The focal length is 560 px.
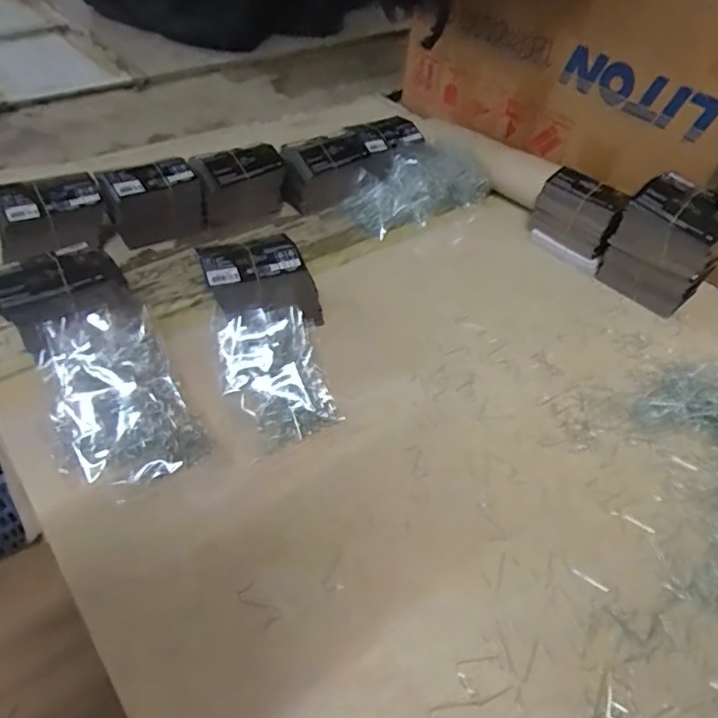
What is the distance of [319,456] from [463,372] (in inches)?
7.00

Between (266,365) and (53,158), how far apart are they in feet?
1.647

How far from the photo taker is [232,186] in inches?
27.32

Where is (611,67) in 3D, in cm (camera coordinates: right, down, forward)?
(32.2, -37.1, 72.0)

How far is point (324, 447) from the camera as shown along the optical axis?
50.2cm

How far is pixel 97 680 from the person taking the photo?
2.991 ft

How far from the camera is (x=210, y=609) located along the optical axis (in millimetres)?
399

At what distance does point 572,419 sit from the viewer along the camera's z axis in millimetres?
547

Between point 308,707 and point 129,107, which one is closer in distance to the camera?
point 308,707

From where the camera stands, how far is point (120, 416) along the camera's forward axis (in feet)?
1.568

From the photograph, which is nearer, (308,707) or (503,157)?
(308,707)

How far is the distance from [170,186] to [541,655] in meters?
0.600

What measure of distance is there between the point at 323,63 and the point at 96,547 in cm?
102.7

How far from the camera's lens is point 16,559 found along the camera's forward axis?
1.051 m

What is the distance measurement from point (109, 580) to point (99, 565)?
1.5 centimetres

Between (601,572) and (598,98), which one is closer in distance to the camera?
(601,572)

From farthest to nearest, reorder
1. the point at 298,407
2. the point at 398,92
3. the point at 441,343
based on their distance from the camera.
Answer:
the point at 398,92, the point at 441,343, the point at 298,407

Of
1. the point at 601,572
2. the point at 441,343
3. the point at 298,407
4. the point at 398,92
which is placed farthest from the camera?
the point at 398,92

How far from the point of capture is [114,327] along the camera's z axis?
51.6 centimetres

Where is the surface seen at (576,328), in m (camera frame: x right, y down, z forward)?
(0.246, -0.035, 0.637)

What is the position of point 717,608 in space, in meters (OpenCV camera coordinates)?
(0.274, 0.190, 0.431)

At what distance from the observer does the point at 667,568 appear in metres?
0.450

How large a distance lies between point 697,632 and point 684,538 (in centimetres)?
7.9
